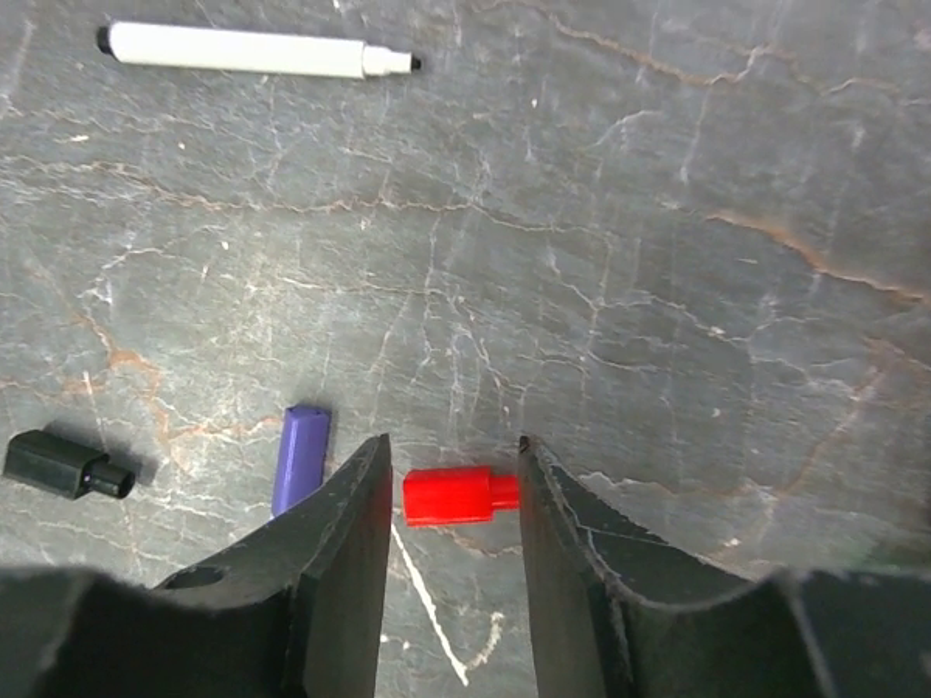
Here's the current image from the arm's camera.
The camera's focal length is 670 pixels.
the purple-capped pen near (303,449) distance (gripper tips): 54 millimeters
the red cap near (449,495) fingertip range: 34 millimeters
